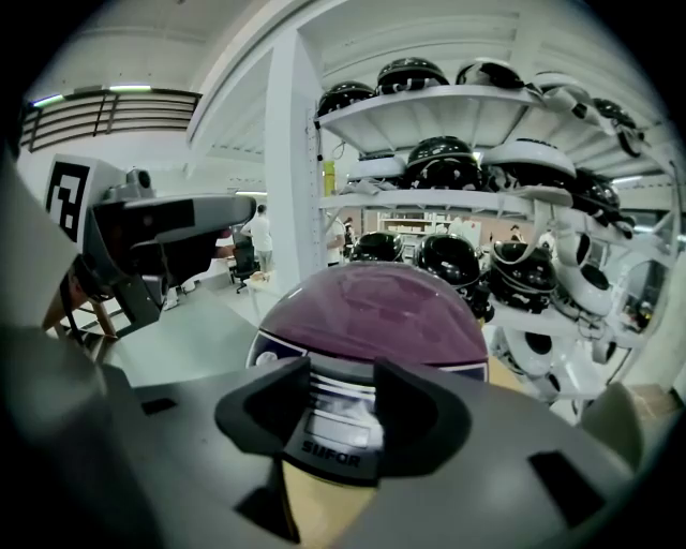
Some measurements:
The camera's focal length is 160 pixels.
Could you figure out which of the point at (301, 186) and the point at (488, 223) is farther away? the point at (488, 223)
Please report the distance between the lens and the point at (297, 196). Measure in cm. Roughly is fine. 71cm
Depth to the point at (321, 216), please. Measure in cm. Roughly is fine. 79cm
Please tell me whether the point at (360, 186) or the point at (230, 161) is farther from the camera. the point at (230, 161)
camera to the point at (368, 166) distance pls
Measure in cm. Roughly is fine. 60cm
